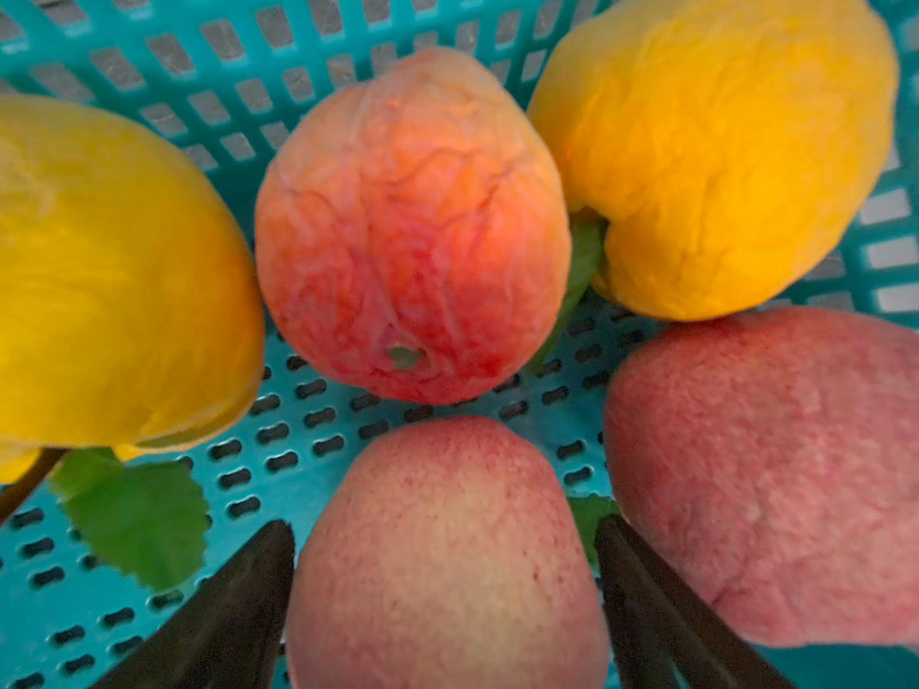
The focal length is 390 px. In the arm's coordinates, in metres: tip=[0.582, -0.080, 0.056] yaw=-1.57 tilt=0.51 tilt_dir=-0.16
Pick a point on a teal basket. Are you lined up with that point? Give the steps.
Teal basket: pixel (16, 615)
Spot straight below the gripper: (445, 553)
Offset right in the picture ~ -0.128 m
Offset up in the picture ~ -0.031 m
Picture right, in the arm's axes = (cos(yaw), sin(yaw)) = (cos(-1.57), sin(-1.57)) = (0.001, -1.000)
Picture up, in the arm's axes = (-sin(yaw), cos(yaw)) = (1.000, 0.001)
Move = offset right * picture right + offset up * picture up = -0.128 * (0.001, -1.000) + (-0.031) * (1.000, 0.001) = (-0.031, 0.128) m
New position = tip + move = (0.582, -0.080) + (-0.031, 0.128) = (0.551, 0.048) m
Distance to move = sqrt((-0.031)**2 + 0.128**2) = 0.132 m
Lined up (within 0.02 m)? 0.132 >= 0.02, so no
